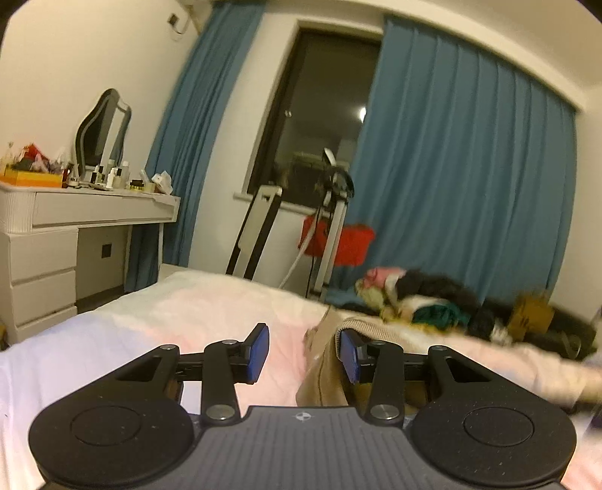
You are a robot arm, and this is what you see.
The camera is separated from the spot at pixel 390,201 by 1.59 m.
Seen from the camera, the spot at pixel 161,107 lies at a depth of 1.61 m.
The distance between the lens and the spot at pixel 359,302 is 1.41 m.
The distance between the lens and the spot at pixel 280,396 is 0.33 m.
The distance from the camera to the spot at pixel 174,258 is 1.79 m.
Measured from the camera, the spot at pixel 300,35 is 1.65 m away.
